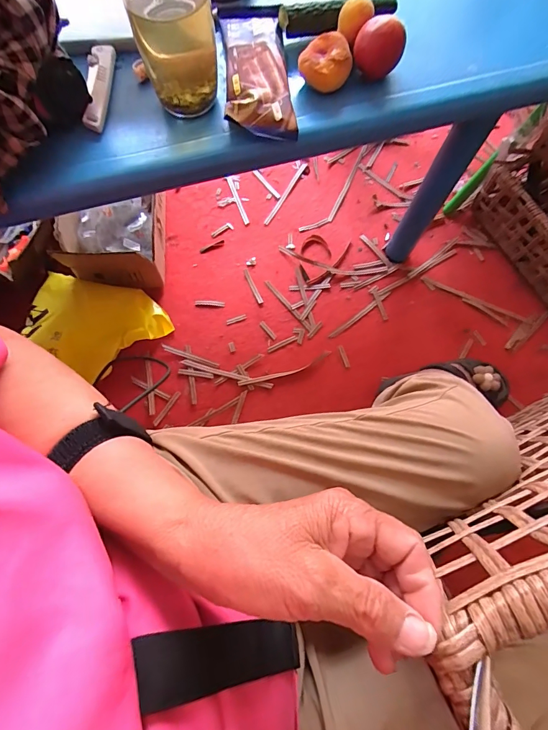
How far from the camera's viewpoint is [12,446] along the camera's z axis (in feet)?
0.64

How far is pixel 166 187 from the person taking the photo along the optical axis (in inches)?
17.00

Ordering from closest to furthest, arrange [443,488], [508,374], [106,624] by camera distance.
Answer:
1. [106,624]
2. [443,488]
3. [508,374]

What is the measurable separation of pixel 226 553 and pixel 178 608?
0.08 metres

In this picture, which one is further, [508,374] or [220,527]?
[508,374]

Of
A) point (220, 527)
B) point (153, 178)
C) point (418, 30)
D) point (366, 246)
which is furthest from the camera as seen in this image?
point (366, 246)

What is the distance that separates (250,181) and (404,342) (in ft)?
1.86

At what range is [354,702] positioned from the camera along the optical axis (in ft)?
1.05

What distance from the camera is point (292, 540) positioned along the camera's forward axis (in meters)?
0.19

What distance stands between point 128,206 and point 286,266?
381mm

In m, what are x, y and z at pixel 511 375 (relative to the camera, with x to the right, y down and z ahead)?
(0.530, 0.023, 0.843)

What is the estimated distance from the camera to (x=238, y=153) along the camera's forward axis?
42.2cm

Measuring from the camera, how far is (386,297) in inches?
35.77

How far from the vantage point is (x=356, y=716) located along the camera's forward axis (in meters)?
0.31

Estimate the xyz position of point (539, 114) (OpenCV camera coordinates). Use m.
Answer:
(0.565, -0.533, 0.803)

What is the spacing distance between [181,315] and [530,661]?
2.606 feet

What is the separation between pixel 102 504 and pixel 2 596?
0.214ft

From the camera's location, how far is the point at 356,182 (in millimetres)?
990

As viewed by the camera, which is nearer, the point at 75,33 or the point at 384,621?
the point at 384,621

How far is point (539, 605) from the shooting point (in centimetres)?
17.5

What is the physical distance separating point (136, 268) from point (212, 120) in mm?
404

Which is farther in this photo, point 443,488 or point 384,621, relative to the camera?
point 443,488

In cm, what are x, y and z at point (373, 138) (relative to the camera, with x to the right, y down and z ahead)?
(12.2, -27.9, 46.6)
